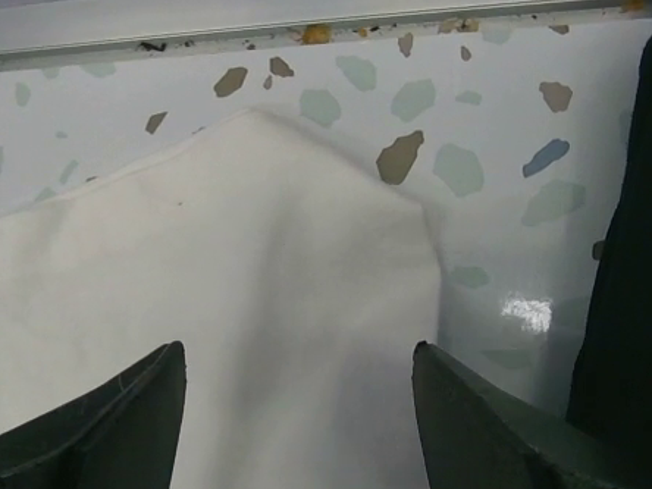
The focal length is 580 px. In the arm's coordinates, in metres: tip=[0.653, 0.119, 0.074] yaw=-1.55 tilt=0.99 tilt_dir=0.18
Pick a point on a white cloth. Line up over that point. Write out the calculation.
White cloth: pixel (250, 248)
Where the gripper would land: (332, 354)
Error right in the picture: about -0.029 m
Error up in the picture: about 0.037 m
Picture right, in the arm's axes = (cos(yaw), sin(yaw)) = (cos(-1.55), sin(-1.55)) = (0.021, -1.000)
Picture up, in the arm's axes = (-sin(yaw), cos(yaw)) = (1.000, 0.021)
Move = error right * picture right + error up * picture up = -0.029 * (0.021, -1.000) + 0.037 * (1.000, 0.021) = (0.036, 0.030) m
New position = tip + move = (0.653, 0.119) + (0.036, 0.030) = (0.689, 0.149) m
Length of the move = sqrt(0.036^2 + 0.030^2) = 0.047 m
Lined up to begin with (within 0.02 m)? 0.047 >= 0.02, so no
